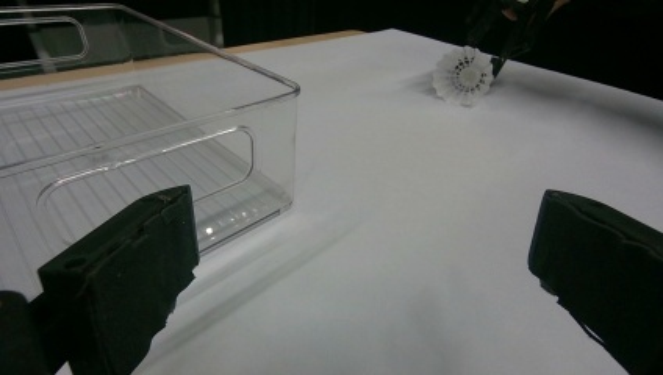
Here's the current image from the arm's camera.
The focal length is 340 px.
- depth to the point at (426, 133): 32.8cm.
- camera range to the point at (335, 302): 16.7cm.
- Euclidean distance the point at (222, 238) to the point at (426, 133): 22.2cm.
